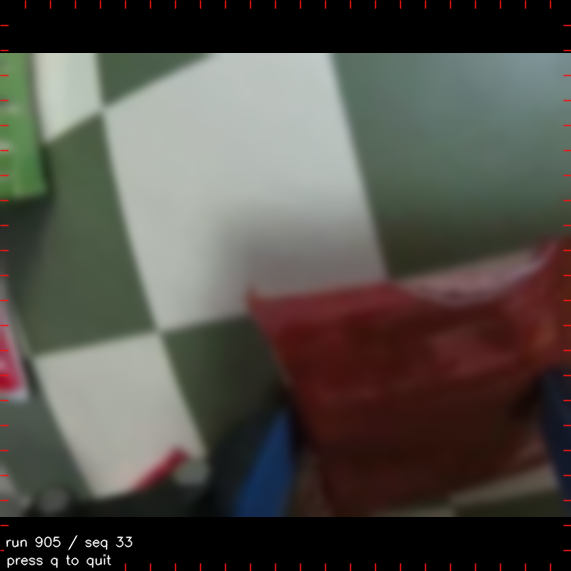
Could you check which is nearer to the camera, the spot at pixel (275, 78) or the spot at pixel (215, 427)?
spot at pixel (275, 78)
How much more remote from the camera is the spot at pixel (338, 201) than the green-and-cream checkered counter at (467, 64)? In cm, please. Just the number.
2.0
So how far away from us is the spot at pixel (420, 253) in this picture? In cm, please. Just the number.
12.8
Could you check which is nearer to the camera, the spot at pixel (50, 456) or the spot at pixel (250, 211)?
spot at pixel (250, 211)
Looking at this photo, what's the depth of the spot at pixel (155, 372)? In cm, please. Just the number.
17.1
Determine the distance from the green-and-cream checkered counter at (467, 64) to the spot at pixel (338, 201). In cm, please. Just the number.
5.0
